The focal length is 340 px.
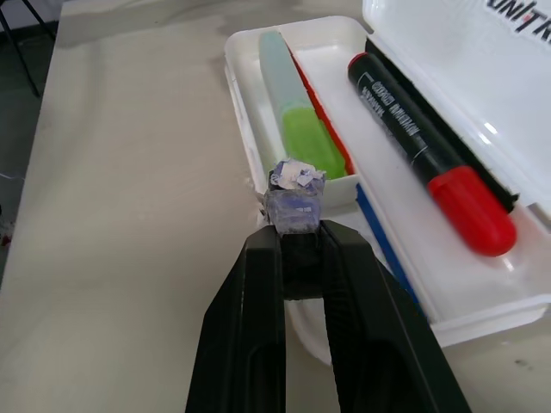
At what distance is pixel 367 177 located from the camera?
0.167 m

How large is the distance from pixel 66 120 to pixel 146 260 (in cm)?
13.0

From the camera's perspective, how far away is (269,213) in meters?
0.096

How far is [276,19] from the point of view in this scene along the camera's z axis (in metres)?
0.277

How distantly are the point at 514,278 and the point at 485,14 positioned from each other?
11.9 centimetres

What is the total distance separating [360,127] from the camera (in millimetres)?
188

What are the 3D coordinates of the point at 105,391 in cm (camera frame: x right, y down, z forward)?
(-5.7, 6.4, 11.6)

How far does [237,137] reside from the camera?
0.627ft

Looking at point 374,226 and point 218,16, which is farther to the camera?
point 218,16

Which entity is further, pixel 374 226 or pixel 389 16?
pixel 389 16

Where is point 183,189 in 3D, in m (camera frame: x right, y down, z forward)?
(-0.044, -0.008, 0.171)

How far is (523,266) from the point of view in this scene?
0.132m

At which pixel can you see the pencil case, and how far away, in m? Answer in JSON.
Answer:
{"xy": [483, 283], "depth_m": 0.130}

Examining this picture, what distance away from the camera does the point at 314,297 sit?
0.298ft

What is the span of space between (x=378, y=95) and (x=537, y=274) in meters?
0.109

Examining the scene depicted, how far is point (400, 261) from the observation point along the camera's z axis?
0.131m

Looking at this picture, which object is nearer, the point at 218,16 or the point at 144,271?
the point at 144,271

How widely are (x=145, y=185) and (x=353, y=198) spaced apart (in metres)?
0.104
